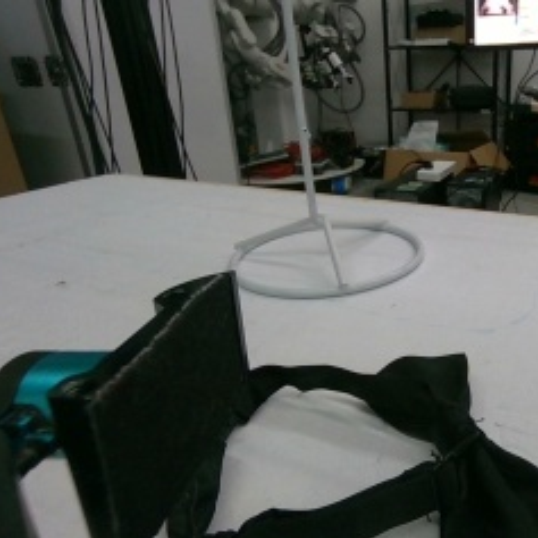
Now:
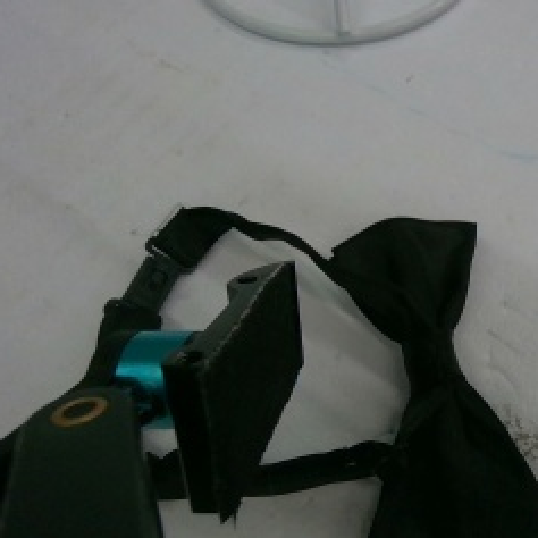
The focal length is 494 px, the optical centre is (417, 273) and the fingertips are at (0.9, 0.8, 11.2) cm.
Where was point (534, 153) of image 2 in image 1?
[492, 327]
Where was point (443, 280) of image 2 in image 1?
[450, 377]
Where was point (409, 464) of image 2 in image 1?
[459, 484]
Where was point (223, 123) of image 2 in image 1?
[262, 341]
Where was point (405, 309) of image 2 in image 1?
[426, 395]
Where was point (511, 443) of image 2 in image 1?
out of view
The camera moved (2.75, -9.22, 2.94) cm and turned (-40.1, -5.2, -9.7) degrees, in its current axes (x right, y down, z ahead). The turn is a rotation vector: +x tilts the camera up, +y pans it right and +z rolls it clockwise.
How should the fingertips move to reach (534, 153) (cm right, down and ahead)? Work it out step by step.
In image 1: (492, 327)
Lens distortion: small
Corrected for the turn = (492, 327) rotated by (40.1, 5.2, 9.7) degrees = (581, -38)
Shift in y = -38 - 153 = -191 px
Pixels from centre = -38 - 273 = -311 px
Depth = (focal length * move down - pixels from centre * move ahead) / shift = (494 * (-9.22) - (-311) * 2.94) / (-191) = (-4554.68 - (-914.34)) / (-191) = -3640.34 / (-191) = 19.1 cm
Right of the camera = (x - centre x) * depth / focal length = (534 - 417) * 19.1 / 494 = 4.5 cm
Down from the camera = (y - centre y) * depth / focal length = (153 - 273) * 19.1 / 494 = -4.6 cm
From the fingertips = (right, down, depth) - fingertips = (4.5, -4.6, 19.1) - (0.9, 0.8, 11.2) = (3.6, -5.4, 7.9) cm
Between the fingers? no
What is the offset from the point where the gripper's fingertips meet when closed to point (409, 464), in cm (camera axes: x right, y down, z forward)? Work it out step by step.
In image 1: (459, 484)
Lens distortion: small
Corrected for the turn = (459, 484) rotated by (40.1, 5.2, 9.7) degrees = (498, 132)
Shift in y = 132 - 464 = -332 px
Pixels from centre = 132 - 273 = -141 px
Depth = (focal length * move down - pixels from centre * move ahead) / shift = (494 * (-9.22) - (-141) * 2.94) / (-332) = (-4554.68 - (-414.54)) / (-332) = -4140.14 / (-332) = 12.5 cm
Right of the camera = (x - centre x) * depth / focal length = (409 - 417) * 12.5 / 494 = -0.2 cm
Down from the camera = (y - centre y) * depth / focal length = (464 - 273) * 12.5 / 494 = 4.8 cm
From the fingertips = (right, down, depth) - fingertips = (-0.2, 4.8, 12.5) - (0.9, 0.8, 11.2) = (-1.1, 4.0, 1.3) cm
Between the fingers? no
